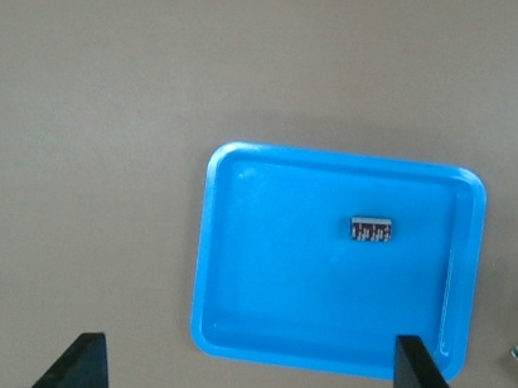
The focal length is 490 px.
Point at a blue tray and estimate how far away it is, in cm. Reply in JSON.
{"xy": [293, 292], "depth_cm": 61.2}
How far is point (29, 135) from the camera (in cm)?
61.8
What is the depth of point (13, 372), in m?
0.627
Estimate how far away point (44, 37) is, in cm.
61.4
